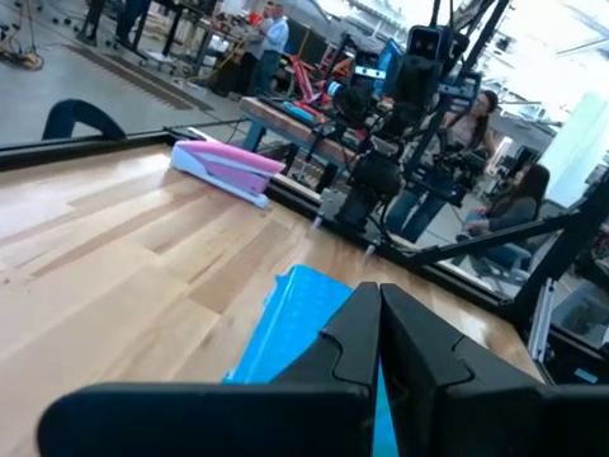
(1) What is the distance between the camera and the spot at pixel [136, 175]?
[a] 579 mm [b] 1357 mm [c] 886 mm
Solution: [a] 579 mm
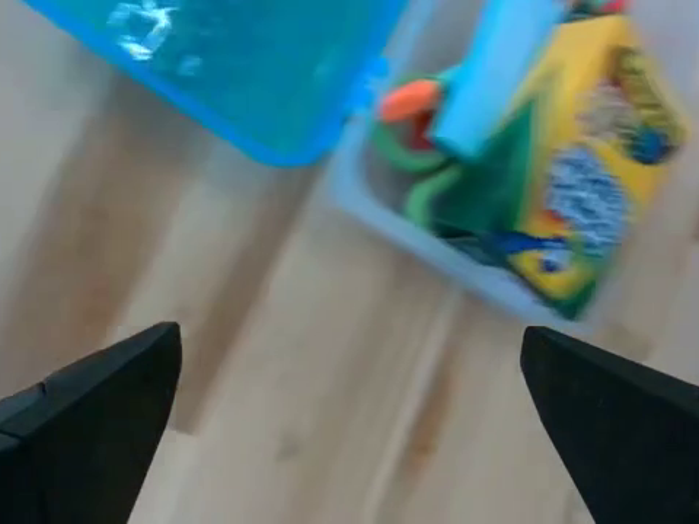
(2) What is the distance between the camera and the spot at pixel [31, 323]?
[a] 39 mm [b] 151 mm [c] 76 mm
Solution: [b] 151 mm
